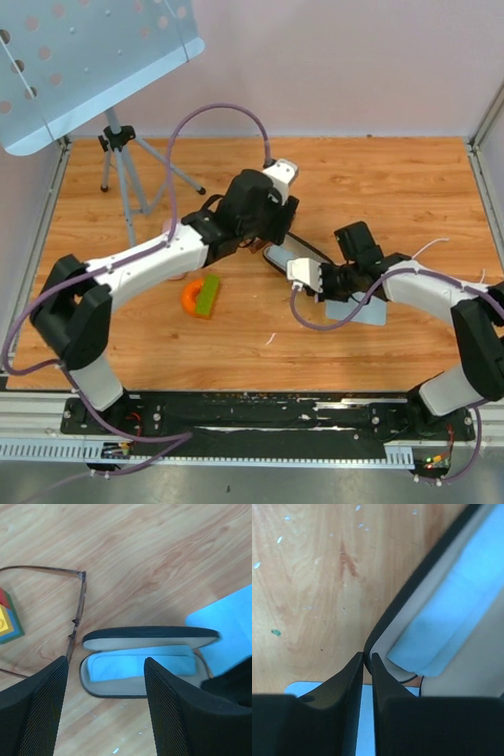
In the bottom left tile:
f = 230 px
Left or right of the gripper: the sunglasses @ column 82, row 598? left
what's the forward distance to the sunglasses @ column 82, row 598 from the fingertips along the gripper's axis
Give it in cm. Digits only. 15.8
